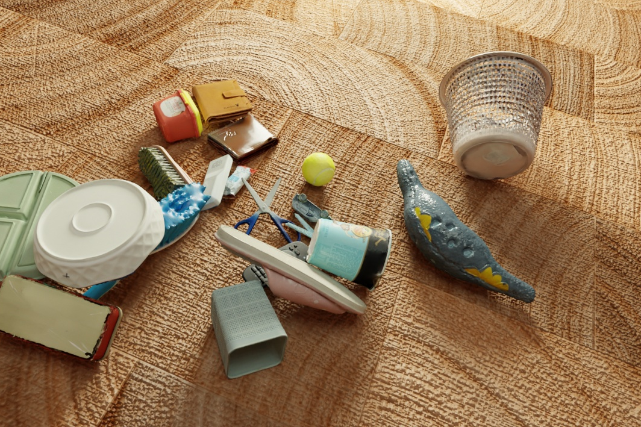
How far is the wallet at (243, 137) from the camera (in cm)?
114.3
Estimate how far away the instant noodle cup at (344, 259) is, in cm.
92.5
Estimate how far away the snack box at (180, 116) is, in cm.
112.7
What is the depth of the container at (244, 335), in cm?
83.2
